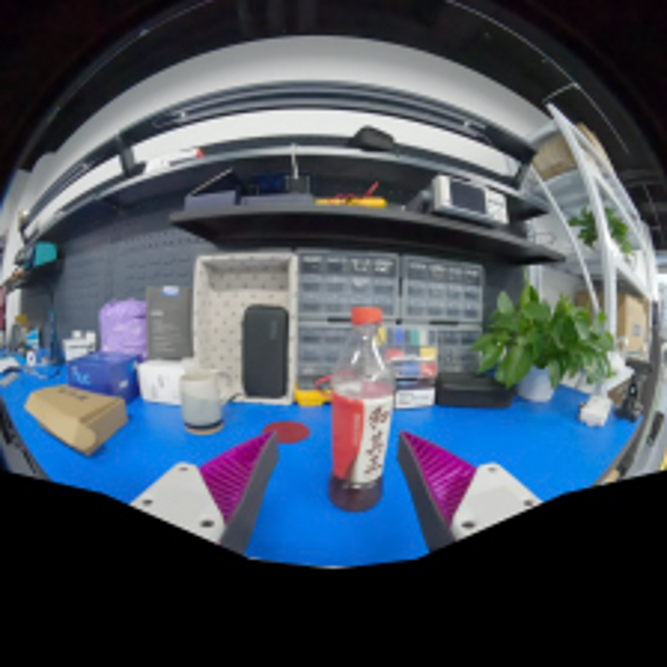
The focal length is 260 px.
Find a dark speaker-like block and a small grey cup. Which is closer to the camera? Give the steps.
Dark speaker-like block: pixel (266, 349), depth ≈ 57.8 cm
Small grey cup: pixel (203, 400), depth ≈ 39.0 cm
Compare the depths: 39.0 < 57.8
Answer: small grey cup
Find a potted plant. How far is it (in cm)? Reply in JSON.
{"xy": [546, 337], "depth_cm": 48.8}
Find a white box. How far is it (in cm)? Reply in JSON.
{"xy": [162, 379], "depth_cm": 50.0}
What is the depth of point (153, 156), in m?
0.707
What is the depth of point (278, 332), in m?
0.577
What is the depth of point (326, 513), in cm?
24.6
